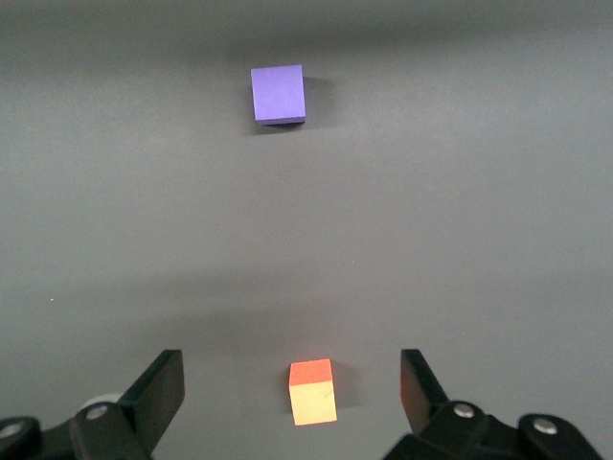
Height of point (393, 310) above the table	0.0 centimetres
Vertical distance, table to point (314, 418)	5.8 centimetres
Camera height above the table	52.8 centimetres
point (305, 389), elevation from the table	5.8 centimetres
